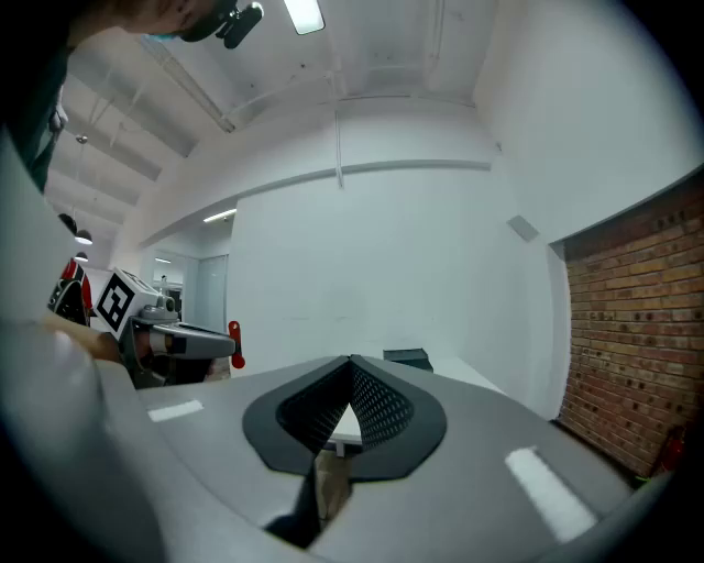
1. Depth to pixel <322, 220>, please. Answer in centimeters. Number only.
112.8
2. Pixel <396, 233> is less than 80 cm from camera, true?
No.
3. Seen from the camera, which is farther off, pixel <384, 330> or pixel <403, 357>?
pixel <384, 330>
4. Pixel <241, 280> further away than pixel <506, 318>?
Yes.
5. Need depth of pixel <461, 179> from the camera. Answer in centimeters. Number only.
101.4
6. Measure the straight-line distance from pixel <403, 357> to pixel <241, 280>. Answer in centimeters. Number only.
126.9
